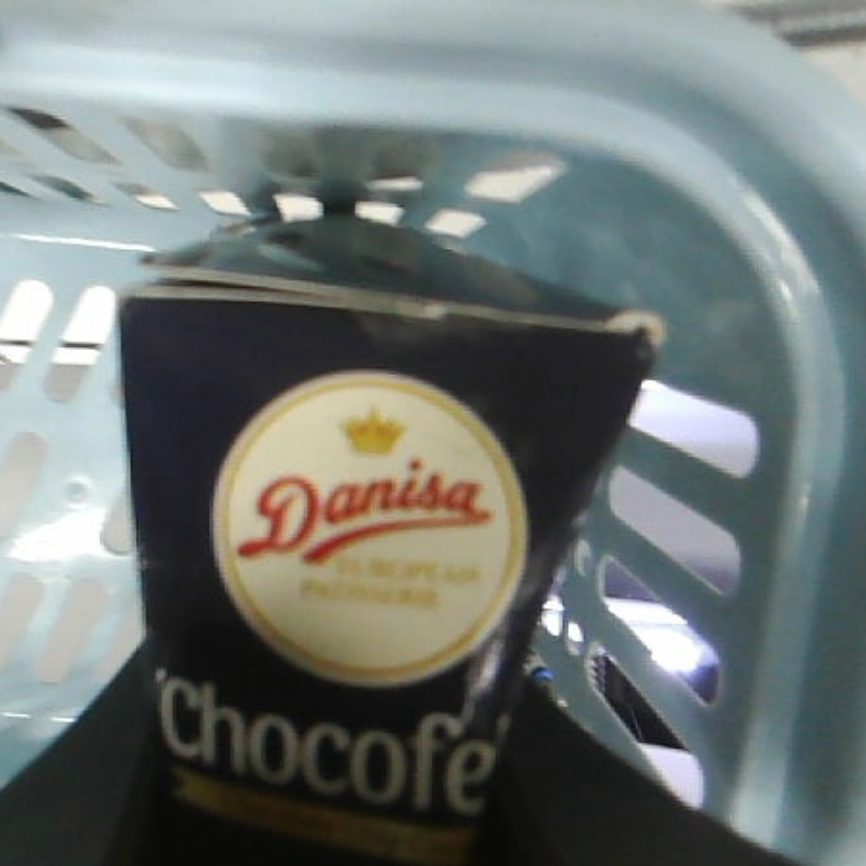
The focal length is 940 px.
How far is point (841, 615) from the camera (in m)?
0.107
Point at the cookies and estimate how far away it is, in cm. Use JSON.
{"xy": [352, 636], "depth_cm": 7.1}
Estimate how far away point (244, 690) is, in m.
0.074
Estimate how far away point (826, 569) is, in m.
0.109
